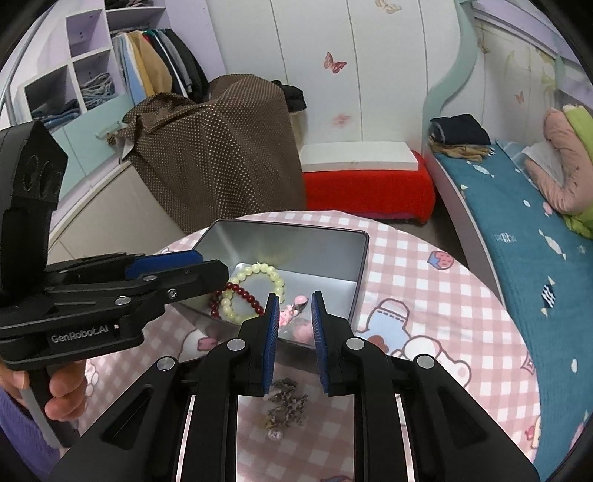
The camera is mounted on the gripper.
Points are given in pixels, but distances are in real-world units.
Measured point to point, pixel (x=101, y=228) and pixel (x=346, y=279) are 0.84 meters apart.
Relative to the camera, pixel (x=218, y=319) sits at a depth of 0.14 meters.
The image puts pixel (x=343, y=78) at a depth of 1.01 meters.
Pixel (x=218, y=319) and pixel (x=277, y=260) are 0.11 meters apart.
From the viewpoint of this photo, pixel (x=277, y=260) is 0.23 meters away.
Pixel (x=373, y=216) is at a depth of 1.21 meters.
